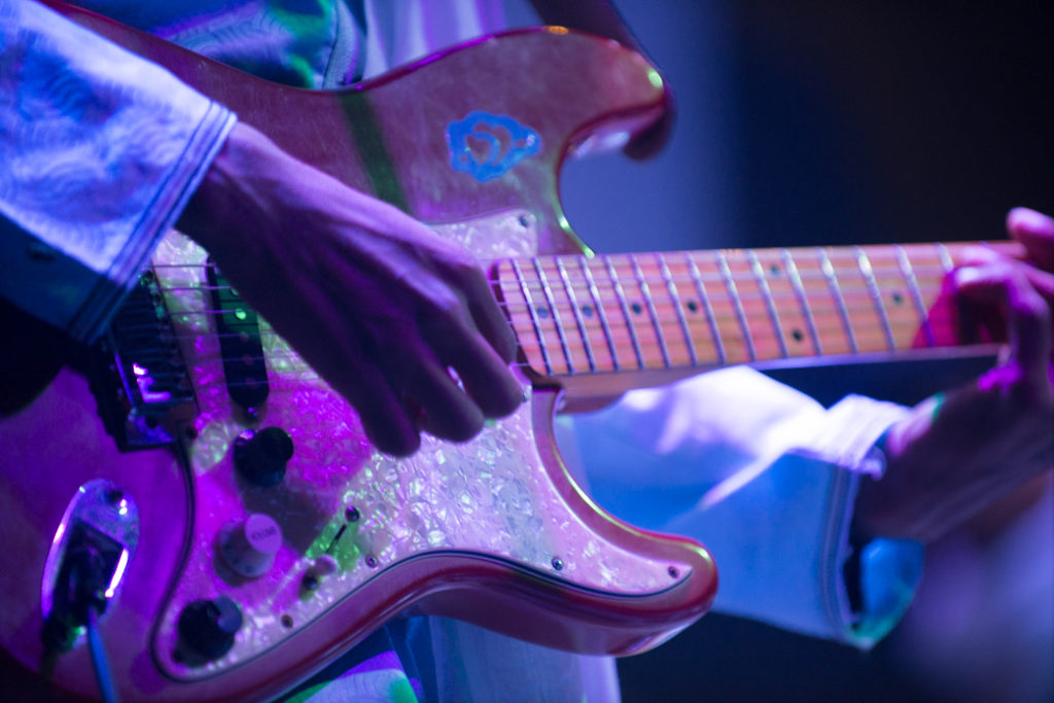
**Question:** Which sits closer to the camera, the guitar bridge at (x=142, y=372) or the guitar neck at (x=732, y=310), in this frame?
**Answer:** The guitar bridge

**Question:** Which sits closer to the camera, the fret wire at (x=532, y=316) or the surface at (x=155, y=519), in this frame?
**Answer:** The surface at (x=155, y=519)

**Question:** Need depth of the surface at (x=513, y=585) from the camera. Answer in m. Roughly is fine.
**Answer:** 0.46 m

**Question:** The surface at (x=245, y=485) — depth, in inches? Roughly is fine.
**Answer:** 17 in

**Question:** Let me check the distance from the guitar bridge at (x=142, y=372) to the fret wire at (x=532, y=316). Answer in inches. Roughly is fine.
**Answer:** 7 in

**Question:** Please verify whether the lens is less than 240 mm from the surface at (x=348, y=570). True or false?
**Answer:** False

